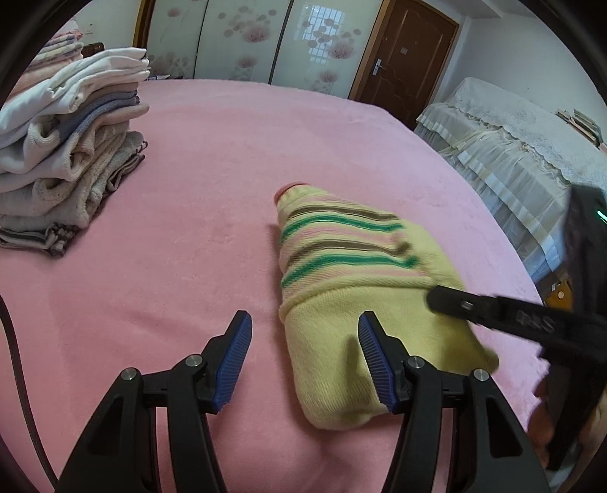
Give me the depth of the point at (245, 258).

It's about 21.9 centimeters away.

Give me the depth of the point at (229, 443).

It's about 11.2 centimeters away.

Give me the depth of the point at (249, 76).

It's about 151.8 centimeters away.

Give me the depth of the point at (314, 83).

It's about 160.7 centimeters away.

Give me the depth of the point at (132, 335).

It's about 14.1 centimeters away.

